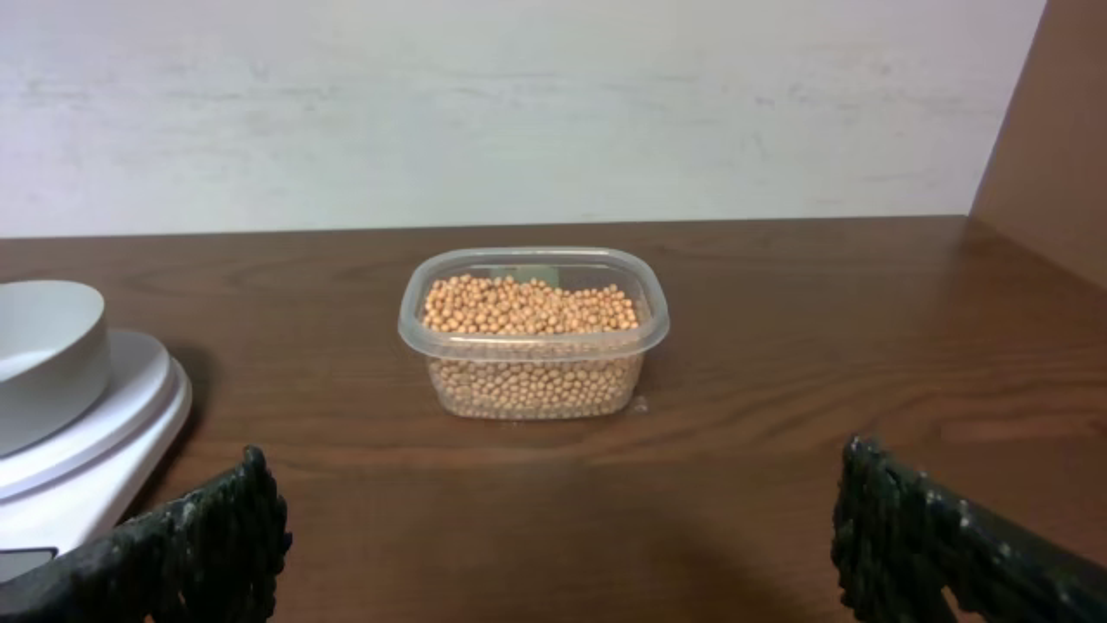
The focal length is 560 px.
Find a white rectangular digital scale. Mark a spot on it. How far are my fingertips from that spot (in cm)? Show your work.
Where the fingertips would meet: pixel (546, 514), depth ≈ 9.5 cm
White rectangular digital scale: pixel (75, 476), depth ≈ 28.0 cm
Ahead = object depth − fingertip depth = 28.0 − 9.5 = 18.5 cm
Right of the fingertips ≈ -23.8 cm
Down from the fingertips ≈ 5.0 cm
Distance = √(ahead² + right² + down²) = √(18.5² + (-23.8)² + 5.0²) = 30.6 cm
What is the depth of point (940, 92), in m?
0.581
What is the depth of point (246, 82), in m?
0.525
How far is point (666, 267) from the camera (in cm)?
53.5
